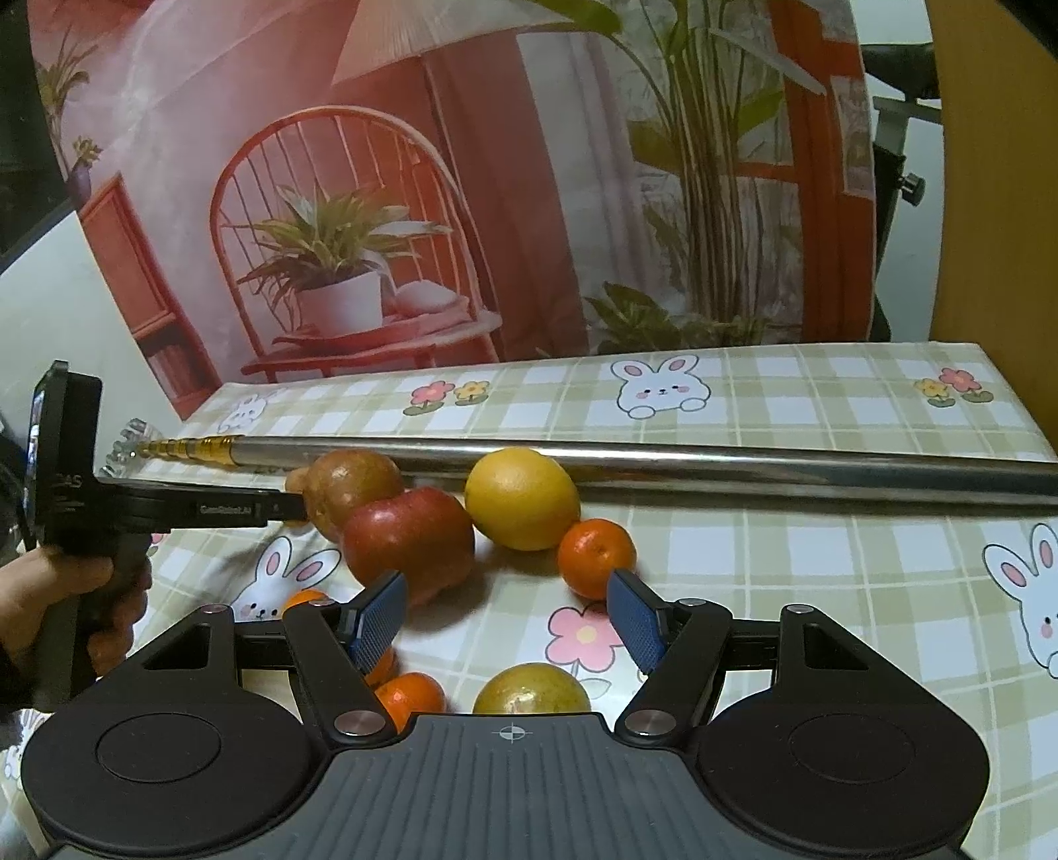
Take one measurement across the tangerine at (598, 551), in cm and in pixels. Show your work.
Physical span: about 3.8 cm
Opposite edges: (568, 586), (621, 526)
Span in pixels = sqrt((621 - 568)^2 + (586 - 526)^2) = 80 px
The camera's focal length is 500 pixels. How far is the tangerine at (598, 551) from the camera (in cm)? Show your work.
Depth = focal length * physical span / span in pixels = 500 * 3.8 / 80 = 23.8 cm
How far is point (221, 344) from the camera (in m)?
0.74
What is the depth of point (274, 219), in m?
0.57
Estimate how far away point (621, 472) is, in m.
0.28
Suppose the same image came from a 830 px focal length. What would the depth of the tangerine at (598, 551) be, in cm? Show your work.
Depth = focal length * physical span / span in pixels = 830 * 3.8 / 80 = 39.4 cm
